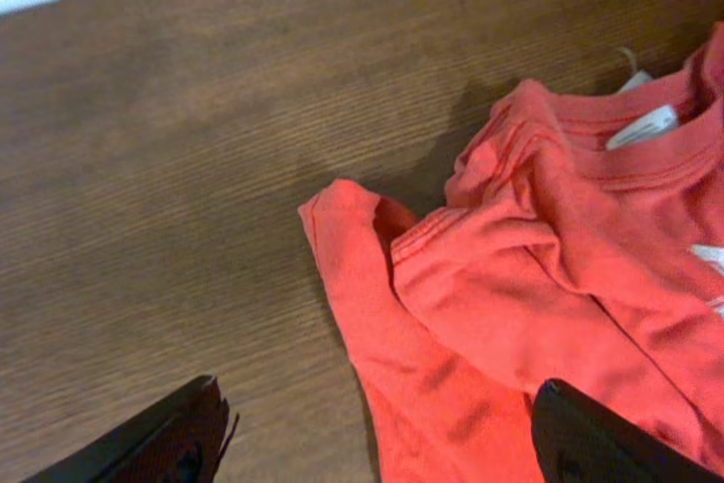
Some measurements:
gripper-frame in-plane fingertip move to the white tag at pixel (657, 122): right 140 mm, up 35 mm
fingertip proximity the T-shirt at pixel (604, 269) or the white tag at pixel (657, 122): T-shirt
